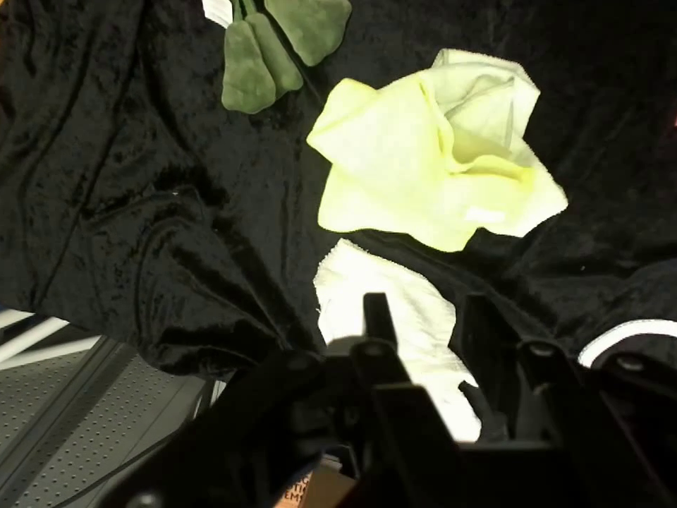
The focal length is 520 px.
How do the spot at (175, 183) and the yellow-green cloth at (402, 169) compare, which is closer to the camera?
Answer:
Should be the yellow-green cloth at (402, 169).
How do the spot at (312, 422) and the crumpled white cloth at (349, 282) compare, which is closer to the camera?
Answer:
Should be the spot at (312, 422).
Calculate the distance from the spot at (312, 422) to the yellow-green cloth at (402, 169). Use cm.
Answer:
approx 34 centimetres
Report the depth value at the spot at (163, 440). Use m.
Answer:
Roughly 1.28 metres from the viewpoint.
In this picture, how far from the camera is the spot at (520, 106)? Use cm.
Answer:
Close to 45 centimetres.
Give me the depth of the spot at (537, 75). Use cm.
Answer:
Roughly 47 centimetres from the viewpoint.
